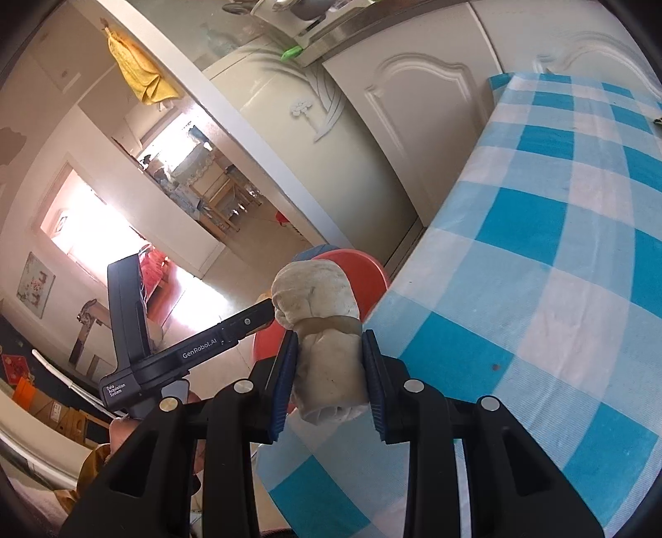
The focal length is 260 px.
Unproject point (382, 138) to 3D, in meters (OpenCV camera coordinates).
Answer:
(0.134, -0.365, 0.611)

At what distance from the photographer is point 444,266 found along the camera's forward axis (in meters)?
0.151

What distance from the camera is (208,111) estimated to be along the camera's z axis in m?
0.430

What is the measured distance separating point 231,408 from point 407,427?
0.053 m

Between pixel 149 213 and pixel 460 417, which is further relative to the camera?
pixel 149 213

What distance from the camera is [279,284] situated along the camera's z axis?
0.484 ft

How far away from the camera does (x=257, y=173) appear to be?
617 mm

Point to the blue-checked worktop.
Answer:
(559, 257)

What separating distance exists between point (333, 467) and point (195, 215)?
2.618 meters

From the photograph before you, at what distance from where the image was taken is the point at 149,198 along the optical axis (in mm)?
1820

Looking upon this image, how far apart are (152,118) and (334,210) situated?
16.128 feet

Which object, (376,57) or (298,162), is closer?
(376,57)

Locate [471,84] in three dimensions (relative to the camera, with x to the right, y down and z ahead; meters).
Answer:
(0.251, -0.343, 0.315)

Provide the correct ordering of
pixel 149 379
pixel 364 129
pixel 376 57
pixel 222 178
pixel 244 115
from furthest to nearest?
pixel 222 178
pixel 364 129
pixel 244 115
pixel 376 57
pixel 149 379

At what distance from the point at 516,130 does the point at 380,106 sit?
43.4cm

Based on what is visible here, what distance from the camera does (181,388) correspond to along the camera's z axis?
0.168 meters

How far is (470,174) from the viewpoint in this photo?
18.0 cm

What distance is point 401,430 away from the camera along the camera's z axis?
6.4 centimetres
